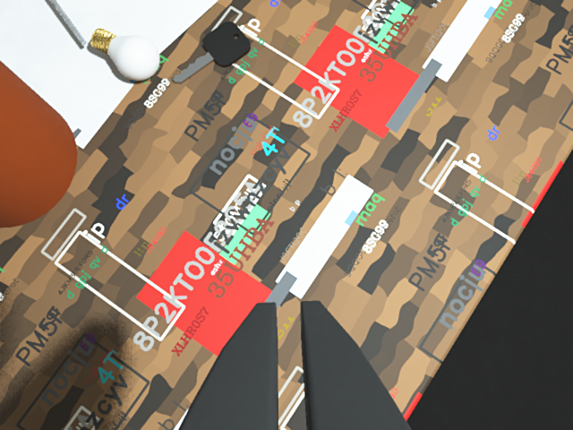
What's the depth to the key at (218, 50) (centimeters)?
36.1 centimeters
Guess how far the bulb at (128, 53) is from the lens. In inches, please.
13.2 inches
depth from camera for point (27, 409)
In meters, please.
0.321 meters
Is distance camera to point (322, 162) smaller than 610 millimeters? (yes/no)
Yes
